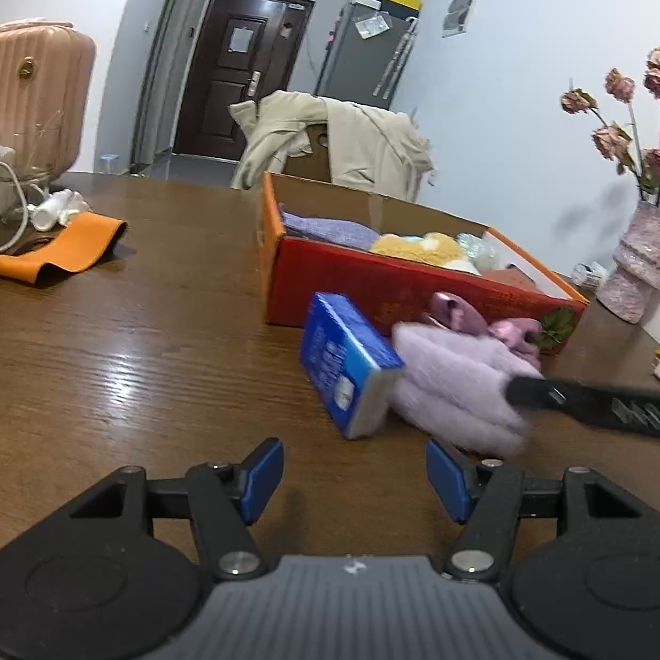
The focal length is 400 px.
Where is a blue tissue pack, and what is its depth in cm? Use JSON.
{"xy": [345, 362], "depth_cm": 21.4}
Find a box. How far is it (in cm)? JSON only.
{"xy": [412, 290], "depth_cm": 29.3}
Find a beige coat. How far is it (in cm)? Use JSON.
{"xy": [337, 140], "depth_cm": 101.2}
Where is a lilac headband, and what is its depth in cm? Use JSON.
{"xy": [455, 386], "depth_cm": 22.5}
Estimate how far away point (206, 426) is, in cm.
20.0
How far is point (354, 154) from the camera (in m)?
1.035
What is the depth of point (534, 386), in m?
0.195
